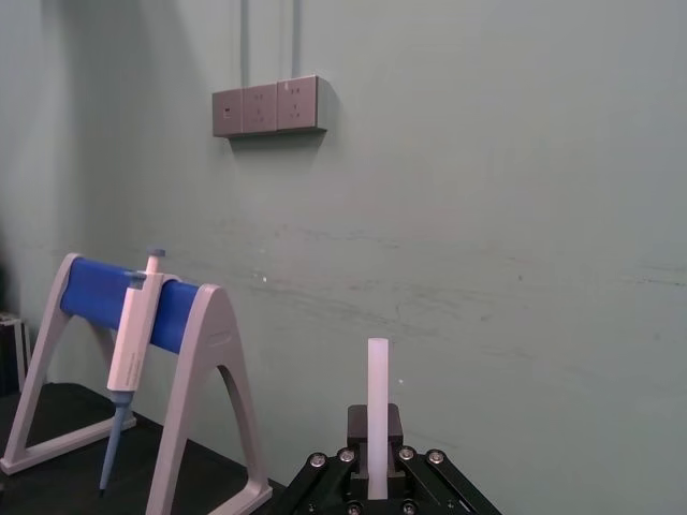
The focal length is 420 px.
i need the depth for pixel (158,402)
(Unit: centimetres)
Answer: roughly 109.8 centimetres
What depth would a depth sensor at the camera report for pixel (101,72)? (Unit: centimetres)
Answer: roughly 110.1 centimetres
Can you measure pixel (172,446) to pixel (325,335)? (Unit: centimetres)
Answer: roughly 42.9 centimetres
